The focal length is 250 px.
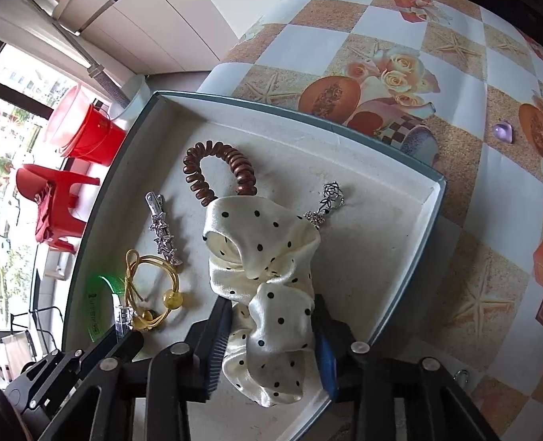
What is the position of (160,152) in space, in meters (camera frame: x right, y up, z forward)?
(-0.095, 0.060, 0.189)

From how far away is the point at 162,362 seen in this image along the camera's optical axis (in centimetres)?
6.5

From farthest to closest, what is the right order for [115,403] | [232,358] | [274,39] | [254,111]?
[274,39]
[254,111]
[232,358]
[115,403]

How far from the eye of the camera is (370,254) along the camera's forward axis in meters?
0.12

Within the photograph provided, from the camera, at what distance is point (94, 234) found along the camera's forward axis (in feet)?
0.56

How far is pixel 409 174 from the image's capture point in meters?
0.10

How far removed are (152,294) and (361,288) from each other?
0.14m

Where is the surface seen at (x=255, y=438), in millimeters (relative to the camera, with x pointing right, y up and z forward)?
(-10, -146, 116)

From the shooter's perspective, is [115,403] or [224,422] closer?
[115,403]

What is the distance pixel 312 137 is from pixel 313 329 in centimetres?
9.8

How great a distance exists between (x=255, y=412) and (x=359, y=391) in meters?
0.10

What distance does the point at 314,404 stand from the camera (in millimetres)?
111

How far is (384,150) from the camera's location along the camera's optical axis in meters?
0.10

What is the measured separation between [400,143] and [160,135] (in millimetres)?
185

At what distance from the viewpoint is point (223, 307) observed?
10.2 centimetres

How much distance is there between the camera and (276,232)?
107 mm

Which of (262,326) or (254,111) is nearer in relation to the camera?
(262,326)

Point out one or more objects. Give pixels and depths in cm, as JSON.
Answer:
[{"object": "silver charm", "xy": [330, 200], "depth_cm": 13.2}, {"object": "glossy satin cloth scrunchie", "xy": [267, 287], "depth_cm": 9.8}, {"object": "tablecloth", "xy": [453, 101], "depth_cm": 12.3}]
